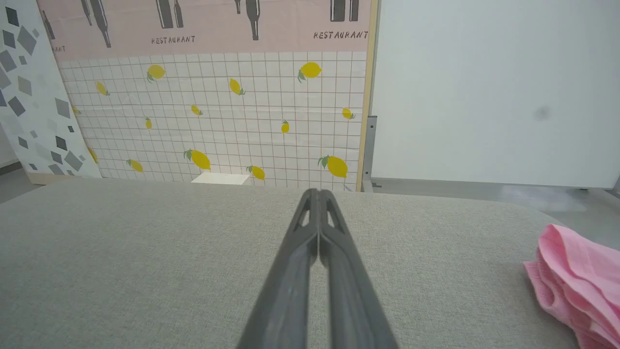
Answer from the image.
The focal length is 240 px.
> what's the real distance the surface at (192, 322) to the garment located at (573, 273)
approx 36.4 centimeters
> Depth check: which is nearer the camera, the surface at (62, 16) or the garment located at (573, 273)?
The closer one is the garment located at (573, 273).
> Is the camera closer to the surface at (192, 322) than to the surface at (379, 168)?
Yes.
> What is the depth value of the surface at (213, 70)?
Around 86.3 centimeters.
